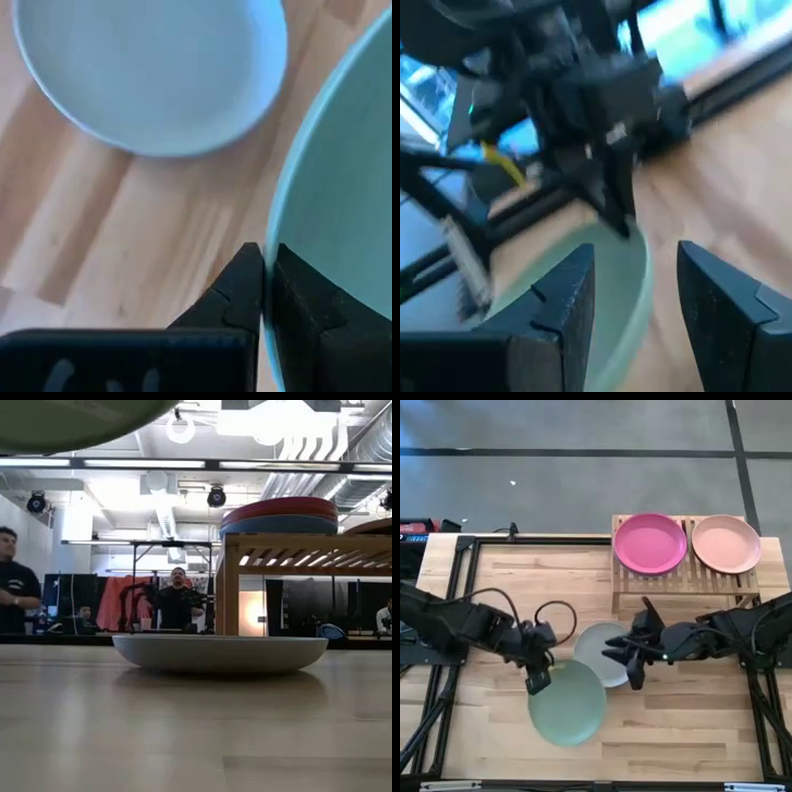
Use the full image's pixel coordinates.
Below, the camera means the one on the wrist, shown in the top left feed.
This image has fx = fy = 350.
Find the distance between the point at (289, 221) and the camera.
A) 15.8cm
B) 11.0cm
B)
I want to know how far the point at (358, 309) is from the point at (321, 63).
A) 146.3cm
B) 30.4cm
C) 86.7cm
D) 51.4cm
B)
how far away is the point at (196, 317) from the camera in this shot
A) 6.2cm
B) 1.6cm
C) 12.1cm
D) 3.2cm
A)
what depth is the point at (358, 309) at
A) 6.3cm
B) 49.2cm
C) 12.5cm
D) 24.8cm
A)
Camera distance of the point at (321, 63)?
A) 31.6cm
B) 52.7cm
C) 87.7cm
D) 146.0cm
A)
